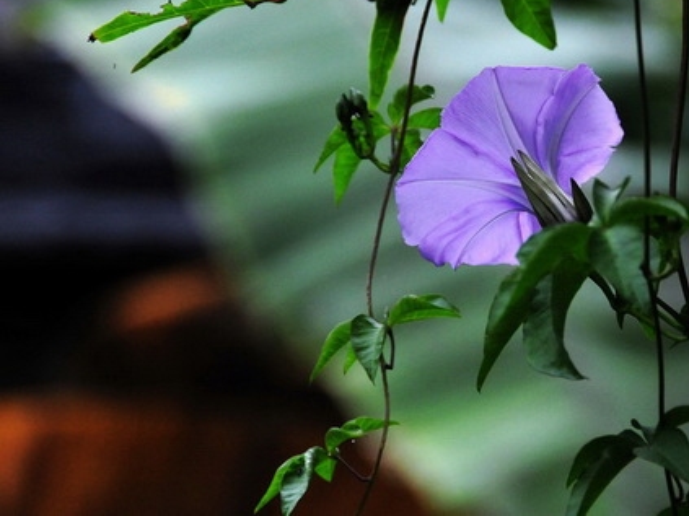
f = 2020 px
the flower tube camera depth = 0.562 meters
distance between the flower tube at pixel (505, 163) and point (509, 139) = 0.007 meters
point (569, 131) ↔ point (535, 207) distance = 0.028 meters
point (509, 139) z-depth = 0.563 meters
depth to point (535, 207) = 0.550 meters
point (536, 8) depth = 0.567 meters
depth to point (569, 131) = 0.565 meters
